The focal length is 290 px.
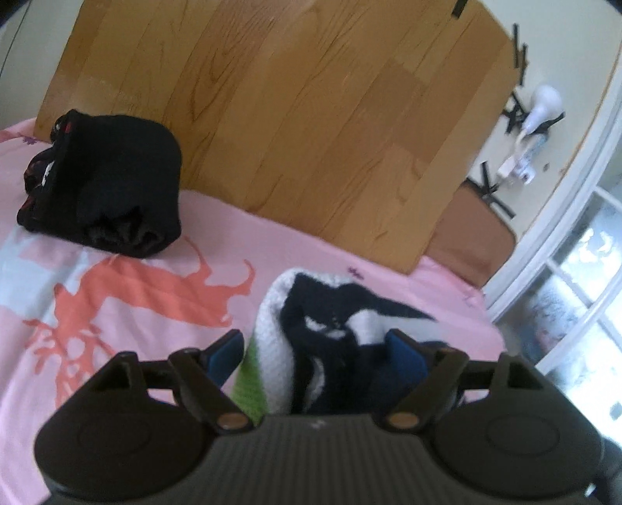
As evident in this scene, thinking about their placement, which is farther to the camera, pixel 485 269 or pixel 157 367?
pixel 485 269

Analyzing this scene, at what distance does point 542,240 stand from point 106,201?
0.91 m

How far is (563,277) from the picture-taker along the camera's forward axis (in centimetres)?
56.2

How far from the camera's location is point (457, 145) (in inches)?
17.81

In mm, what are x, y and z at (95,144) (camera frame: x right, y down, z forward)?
(-219, -120, 203)

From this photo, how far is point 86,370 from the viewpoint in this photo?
0.13m

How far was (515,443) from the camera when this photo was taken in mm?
43

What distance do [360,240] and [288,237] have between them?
0.506 feet

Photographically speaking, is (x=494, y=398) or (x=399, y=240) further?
(x=399, y=240)

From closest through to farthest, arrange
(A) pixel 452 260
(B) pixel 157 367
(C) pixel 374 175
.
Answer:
1. (B) pixel 157 367
2. (C) pixel 374 175
3. (A) pixel 452 260

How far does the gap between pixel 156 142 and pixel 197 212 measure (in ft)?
0.39

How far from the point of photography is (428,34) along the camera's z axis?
323 millimetres

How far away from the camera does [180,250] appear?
27.0 cm

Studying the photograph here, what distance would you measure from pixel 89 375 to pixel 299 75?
416 millimetres

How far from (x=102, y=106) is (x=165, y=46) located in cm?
12.9

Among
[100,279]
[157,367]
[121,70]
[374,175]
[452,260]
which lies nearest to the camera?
[157,367]

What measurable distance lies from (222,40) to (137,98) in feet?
0.48

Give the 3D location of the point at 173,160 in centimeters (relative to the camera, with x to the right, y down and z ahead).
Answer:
(-15.2, -11.1, 26.3)

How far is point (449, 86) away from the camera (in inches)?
15.12

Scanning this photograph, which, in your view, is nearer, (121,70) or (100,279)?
(100,279)

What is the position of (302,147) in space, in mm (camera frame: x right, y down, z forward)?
(-23, -180, 412)

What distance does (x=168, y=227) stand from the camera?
0.741 ft

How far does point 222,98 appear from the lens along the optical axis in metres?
0.34
